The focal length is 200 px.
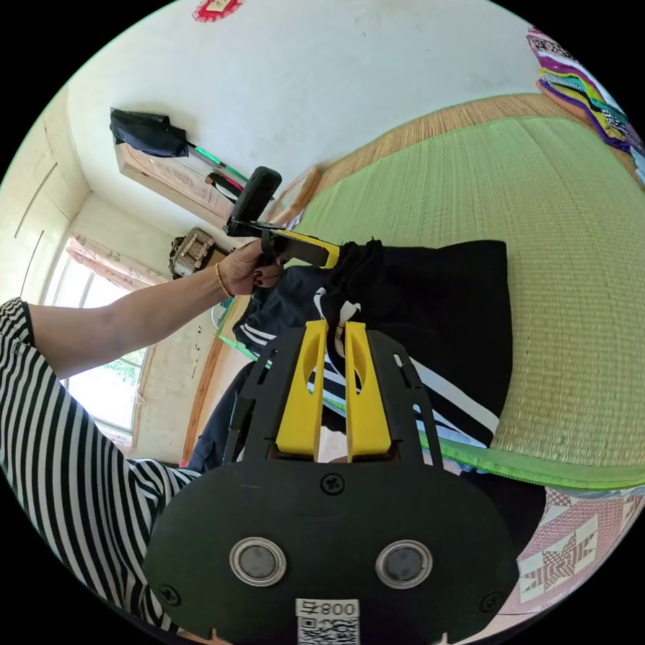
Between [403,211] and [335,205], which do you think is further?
[335,205]

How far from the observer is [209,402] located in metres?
3.240

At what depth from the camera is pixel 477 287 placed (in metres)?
0.242

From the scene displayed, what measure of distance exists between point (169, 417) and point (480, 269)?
470.8cm

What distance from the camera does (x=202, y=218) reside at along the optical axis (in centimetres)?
226.9

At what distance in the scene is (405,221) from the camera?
0.468 metres

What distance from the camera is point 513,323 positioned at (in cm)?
21.1

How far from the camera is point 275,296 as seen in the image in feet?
2.385

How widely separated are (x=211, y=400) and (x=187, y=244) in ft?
8.633

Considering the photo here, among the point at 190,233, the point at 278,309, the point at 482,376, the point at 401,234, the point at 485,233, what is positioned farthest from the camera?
the point at 190,233

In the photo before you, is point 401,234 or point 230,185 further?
point 230,185

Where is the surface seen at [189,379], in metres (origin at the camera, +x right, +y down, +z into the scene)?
(-2.609, 1.076, 3.385)

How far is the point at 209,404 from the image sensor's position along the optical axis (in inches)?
126.66

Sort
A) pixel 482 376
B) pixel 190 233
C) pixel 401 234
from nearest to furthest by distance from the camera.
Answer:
1. pixel 482 376
2. pixel 401 234
3. pixel 190 233

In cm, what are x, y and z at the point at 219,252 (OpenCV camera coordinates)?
(-165.5, -111.4, 292.1)

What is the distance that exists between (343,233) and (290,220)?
0.652 m

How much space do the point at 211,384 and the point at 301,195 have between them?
12.078 feet

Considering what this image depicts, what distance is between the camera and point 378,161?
2.378 ft

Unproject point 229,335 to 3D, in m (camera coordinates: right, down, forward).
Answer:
(-0.519, 0.068, 1.068)

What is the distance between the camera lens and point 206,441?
46.7cm

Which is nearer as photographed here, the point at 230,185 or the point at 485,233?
the point at 485,233

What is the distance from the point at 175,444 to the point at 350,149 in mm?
5202

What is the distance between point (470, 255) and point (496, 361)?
16.7cm
